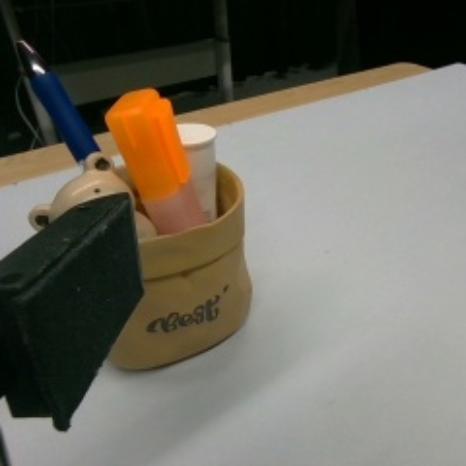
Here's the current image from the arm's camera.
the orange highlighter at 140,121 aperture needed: 2.1 centimeters
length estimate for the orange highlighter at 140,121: 5.7 centimeters
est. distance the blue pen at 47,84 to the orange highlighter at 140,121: 6.5 centimeters
